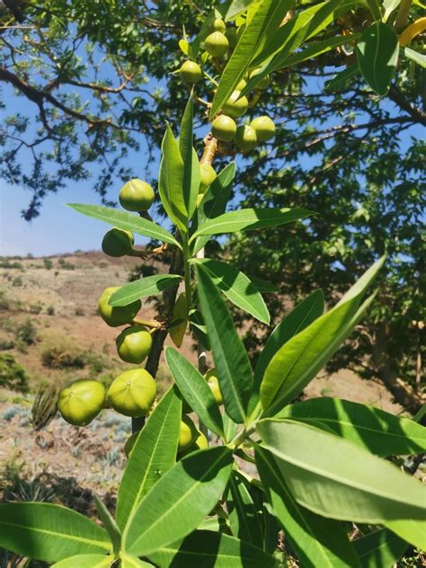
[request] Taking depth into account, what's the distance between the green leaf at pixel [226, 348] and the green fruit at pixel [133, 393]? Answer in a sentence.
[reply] They're about 9.0 centimetres apart.
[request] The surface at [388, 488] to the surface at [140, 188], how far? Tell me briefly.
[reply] Roughly 28.7 centimetres.
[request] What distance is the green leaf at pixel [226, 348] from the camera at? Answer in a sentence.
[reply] I'd estimate 30.6 centimetres.
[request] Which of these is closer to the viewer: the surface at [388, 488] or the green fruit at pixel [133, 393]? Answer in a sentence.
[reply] The surface at [388, 488] sits closer.
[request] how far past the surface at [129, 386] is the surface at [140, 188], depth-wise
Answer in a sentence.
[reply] Depth difference is 8.8 centimetres.
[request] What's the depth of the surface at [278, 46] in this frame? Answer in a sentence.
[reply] The camera is 38.1 centimetres from the surface at [278, 46].
